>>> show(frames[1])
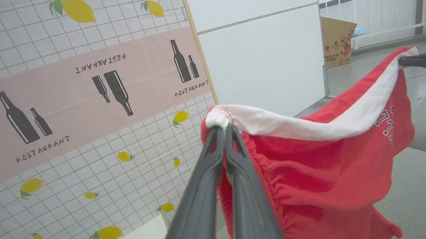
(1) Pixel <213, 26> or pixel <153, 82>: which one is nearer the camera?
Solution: Pixel <153, 82>
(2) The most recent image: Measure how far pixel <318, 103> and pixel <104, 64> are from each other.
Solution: 160.4 cm
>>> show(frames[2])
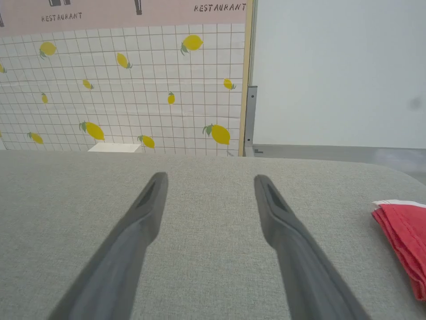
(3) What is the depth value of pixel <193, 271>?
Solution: 22.4 cm
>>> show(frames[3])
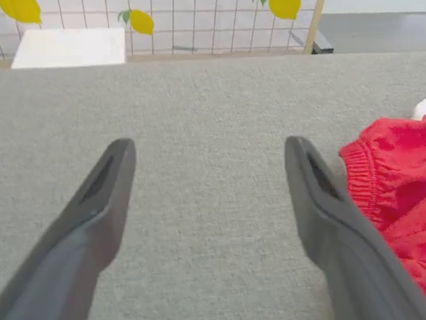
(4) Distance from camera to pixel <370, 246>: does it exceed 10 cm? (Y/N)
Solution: N
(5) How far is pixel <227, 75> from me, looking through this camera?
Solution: 38.2 cm
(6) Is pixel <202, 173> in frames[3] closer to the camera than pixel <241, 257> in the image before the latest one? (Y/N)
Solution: N
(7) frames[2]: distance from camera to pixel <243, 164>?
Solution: 43.0 cm
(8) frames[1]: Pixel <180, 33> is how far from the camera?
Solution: 77.5 cm
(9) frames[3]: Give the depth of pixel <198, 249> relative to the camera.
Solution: 23.9 cm
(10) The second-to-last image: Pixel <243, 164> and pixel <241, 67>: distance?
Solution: 52.2 cm
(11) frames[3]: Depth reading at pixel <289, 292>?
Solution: 22.7 cm
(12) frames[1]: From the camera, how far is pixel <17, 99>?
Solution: 58.3 cm
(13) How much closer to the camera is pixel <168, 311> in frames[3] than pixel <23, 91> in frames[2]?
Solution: 72.2 cm
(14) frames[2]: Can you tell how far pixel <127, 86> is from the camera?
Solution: 88.3 cm
